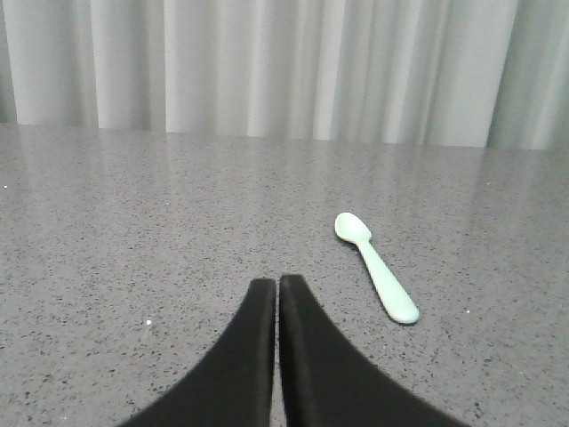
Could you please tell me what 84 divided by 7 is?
It is 12
Find the depth of the spot at (302, 338). (Unit: cm)
8.5
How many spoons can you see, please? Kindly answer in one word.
One
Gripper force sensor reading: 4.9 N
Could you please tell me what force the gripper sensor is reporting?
The gripper sensor is reporting a force of 4.9 N.
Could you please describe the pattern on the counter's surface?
Fine grey speckles
For this image, determine the depth of the spot at (264, 237). (Unit: cm)
41.5
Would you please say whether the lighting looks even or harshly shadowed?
Fairly even
